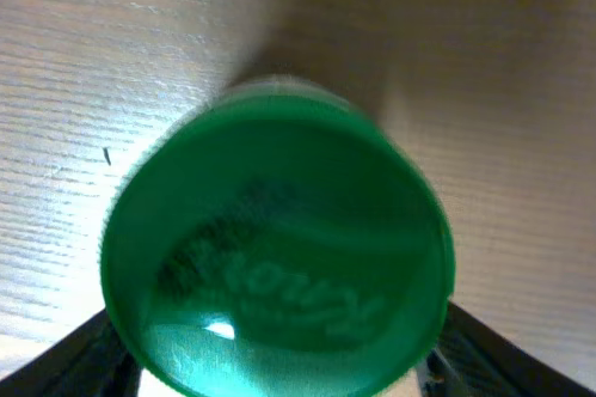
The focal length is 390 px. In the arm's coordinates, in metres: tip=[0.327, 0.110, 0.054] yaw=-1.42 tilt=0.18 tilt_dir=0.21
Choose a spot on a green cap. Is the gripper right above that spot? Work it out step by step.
Green cap: at (278, 264)
Going straight down, the gripper lands at: (267, 322)
Offset right in the picture ≈ 0.002 m
Offset up in the picture ≈ 0.026 m
Picture right, in the arm's axes = (cos(yaw), sin(yaw)) = (cos(-1.42), sin(-1.42)) = (0.150, -0.989)
Picture up, in the arm's axes = (-sin(yaw), cos(yaw)) = (0.989, 0.150)
Move = offset right × picture right + offset up × picture up = 0.002 × (0.150, -0.989) + 0.026 × (0.989, 0.150) = (0.026, 0.002) m
Goal = tip + move = (0.327, 0.110) + (0.026, 0.002) = (0.353, 0.112) m
Length of the move = √(0.026² + 0.002²) = 0.026 m
Lined up (within 0.02 m)? 0.026 ≥ 0.02, so no
